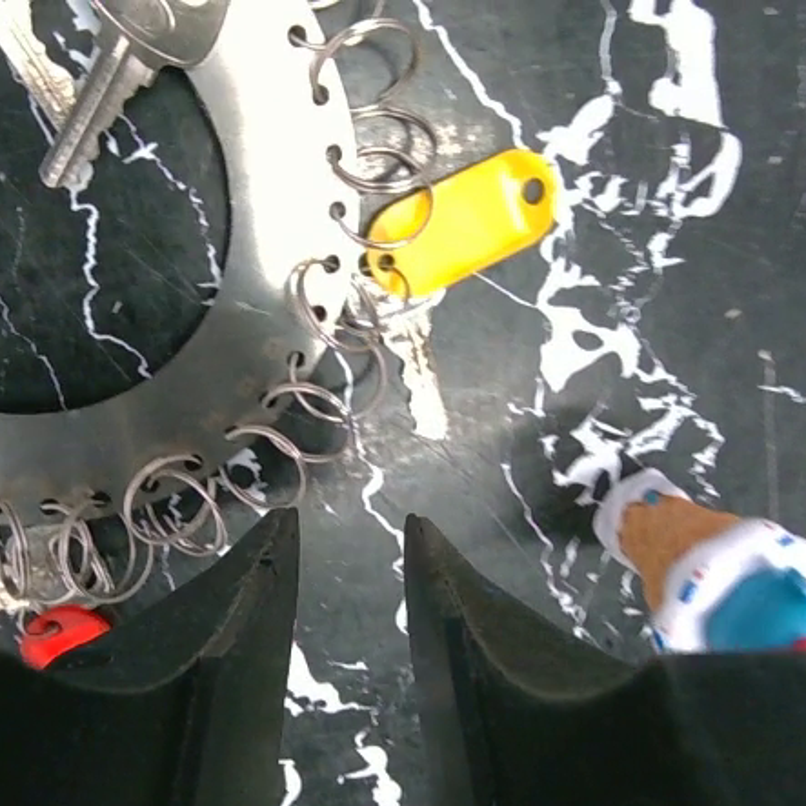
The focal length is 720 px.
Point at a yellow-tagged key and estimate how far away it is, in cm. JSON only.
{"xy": [493, 208], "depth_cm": 16.1}
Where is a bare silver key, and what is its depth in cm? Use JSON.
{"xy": [146, 35], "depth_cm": 13.3}
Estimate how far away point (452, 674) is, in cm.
7.8
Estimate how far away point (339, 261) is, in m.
0.157
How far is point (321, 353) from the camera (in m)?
0.165
